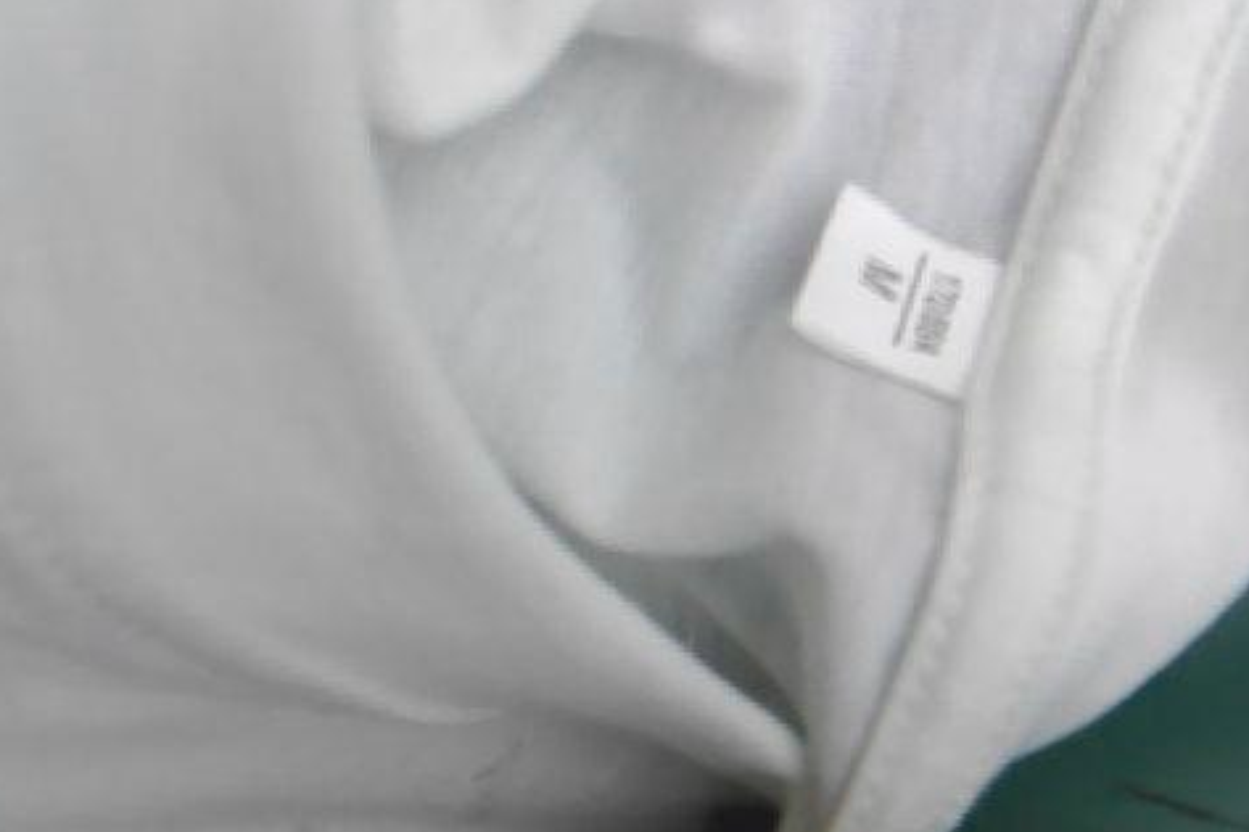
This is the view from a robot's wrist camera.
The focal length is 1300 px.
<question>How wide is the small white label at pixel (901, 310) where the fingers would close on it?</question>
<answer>1.3cm</answer>
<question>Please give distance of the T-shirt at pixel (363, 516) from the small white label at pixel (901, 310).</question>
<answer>4.0cm</answer>
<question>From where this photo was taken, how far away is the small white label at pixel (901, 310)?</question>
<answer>9.1cm</answer>
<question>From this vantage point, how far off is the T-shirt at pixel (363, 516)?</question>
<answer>9.0cm</answer>
